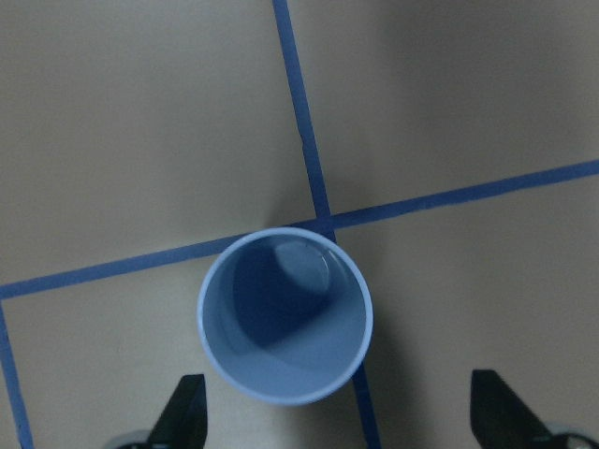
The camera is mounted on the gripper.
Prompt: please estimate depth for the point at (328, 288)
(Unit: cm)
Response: 29.0

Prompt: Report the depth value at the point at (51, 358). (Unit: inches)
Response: 12.0

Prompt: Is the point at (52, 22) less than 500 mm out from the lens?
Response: Yes

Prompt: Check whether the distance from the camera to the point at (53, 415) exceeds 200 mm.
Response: Yes

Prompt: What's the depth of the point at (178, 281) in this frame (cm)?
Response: 29.9

